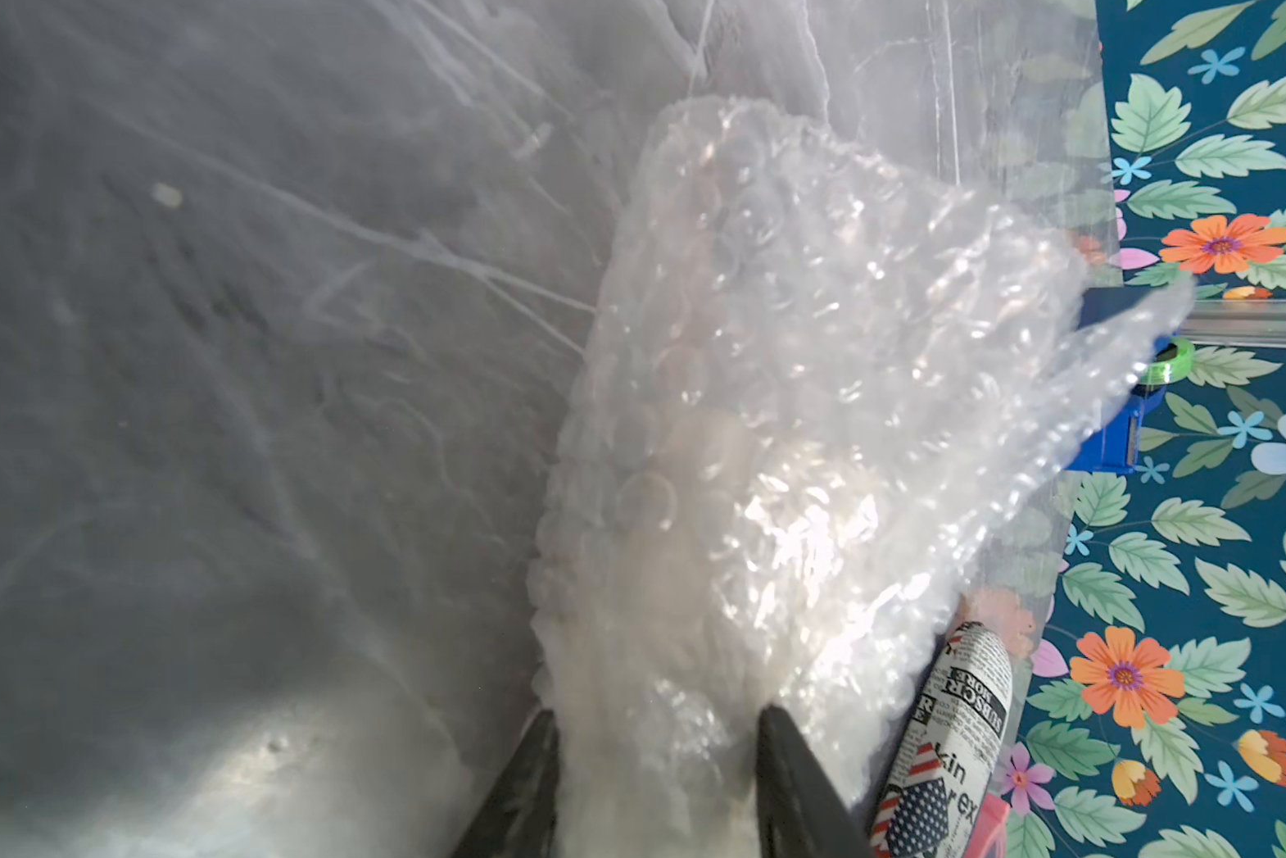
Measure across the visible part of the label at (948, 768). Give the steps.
Physical span ≈ 4.9 cm
Edges: (897, 750), (988, 783)
Apparent span = √((988 - 897)² + (783 - 750)²) = 97 px
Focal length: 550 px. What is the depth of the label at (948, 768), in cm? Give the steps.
Depth = focal length × physical span / apparent span = 550 × 4.9 / 97 = 27.8 cm
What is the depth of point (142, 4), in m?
0.072
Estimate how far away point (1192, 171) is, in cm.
46.7
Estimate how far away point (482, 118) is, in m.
0.103
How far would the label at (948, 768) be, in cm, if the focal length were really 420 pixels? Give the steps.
Depth = focal length × physical span / apparent span = 420 × 4.9 / 97 = 21.2 cm
